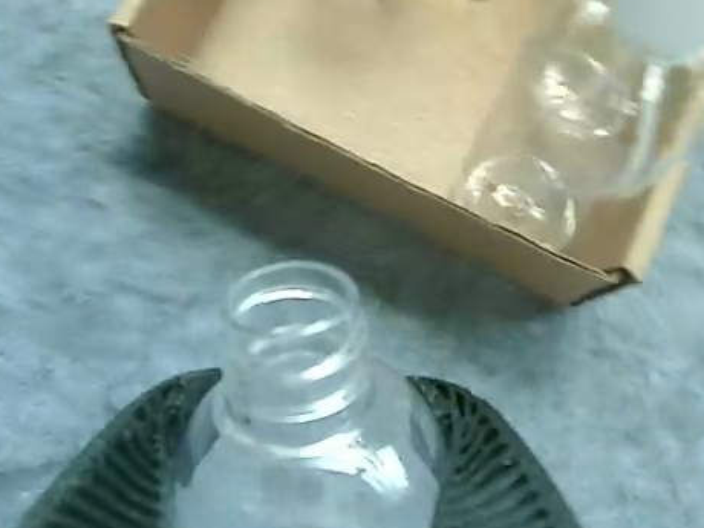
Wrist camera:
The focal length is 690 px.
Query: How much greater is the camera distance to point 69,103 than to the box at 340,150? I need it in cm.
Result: 3.9 centimetres
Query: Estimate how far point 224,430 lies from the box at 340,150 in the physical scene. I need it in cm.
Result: 9.6 centimetres
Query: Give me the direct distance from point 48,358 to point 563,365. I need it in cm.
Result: 15.2 centimetres
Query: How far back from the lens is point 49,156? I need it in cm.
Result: 21.6 centimetres
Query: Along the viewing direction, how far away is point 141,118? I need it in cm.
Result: 22.1 centimetres
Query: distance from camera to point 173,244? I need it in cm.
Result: 21.1 centimetres
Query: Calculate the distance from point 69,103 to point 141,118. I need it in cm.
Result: 2.4 centimetres
